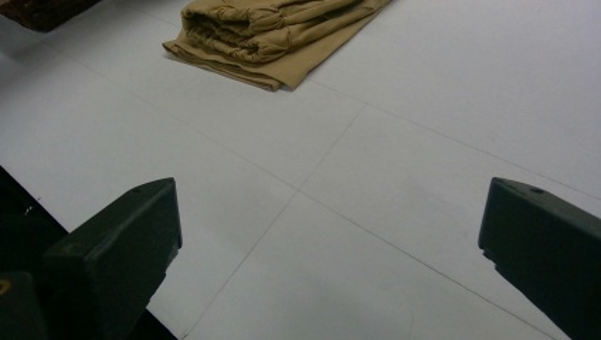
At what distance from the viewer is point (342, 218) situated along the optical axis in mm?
194

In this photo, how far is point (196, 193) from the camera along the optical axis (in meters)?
0.21

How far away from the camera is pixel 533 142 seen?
21.5 centimetres

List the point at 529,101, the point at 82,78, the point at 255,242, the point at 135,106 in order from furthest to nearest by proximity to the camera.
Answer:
the point at 82,78
the point at 135,106
the point at 529,101
the point at 255,242

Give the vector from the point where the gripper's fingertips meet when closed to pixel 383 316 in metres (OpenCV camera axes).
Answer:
(0.035, 0.071, 0.050)

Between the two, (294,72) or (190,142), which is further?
(294,72)

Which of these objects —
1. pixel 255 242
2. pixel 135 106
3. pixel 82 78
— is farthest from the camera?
pixel 82 78

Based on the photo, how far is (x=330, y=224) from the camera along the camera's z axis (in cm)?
19.3

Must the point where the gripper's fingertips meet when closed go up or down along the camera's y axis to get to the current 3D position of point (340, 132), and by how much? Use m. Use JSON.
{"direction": "up", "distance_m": 0.034}

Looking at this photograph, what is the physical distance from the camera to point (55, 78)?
294 mm

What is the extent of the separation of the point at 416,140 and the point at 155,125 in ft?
0.67

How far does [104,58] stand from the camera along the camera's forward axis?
305mm

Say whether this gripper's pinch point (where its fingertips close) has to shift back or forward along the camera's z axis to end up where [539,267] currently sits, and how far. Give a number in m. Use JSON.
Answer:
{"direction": "back", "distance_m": 0.037}

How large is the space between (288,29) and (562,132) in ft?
0.73

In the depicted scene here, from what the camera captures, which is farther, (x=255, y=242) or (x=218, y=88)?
(x=218, y=88)

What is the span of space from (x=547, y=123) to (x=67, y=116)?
38.4 cm

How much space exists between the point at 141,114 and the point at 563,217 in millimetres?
277

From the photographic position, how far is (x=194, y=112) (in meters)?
0.25

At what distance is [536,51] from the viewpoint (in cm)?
26.4

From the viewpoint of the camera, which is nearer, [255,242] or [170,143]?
[255,242]

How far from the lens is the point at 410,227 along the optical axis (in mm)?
188

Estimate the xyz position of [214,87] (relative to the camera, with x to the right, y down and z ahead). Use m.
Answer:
(-0.075, -0.072, 0.270)

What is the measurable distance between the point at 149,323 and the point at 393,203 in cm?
15.8

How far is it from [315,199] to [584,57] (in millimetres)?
258

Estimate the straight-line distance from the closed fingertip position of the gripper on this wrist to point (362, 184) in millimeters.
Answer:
99

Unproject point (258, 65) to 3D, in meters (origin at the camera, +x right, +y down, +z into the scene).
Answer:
(-0.036, -0.090, 0.268)

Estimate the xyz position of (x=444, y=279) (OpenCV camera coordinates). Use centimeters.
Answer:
(8.0, 6.1, 17.0)
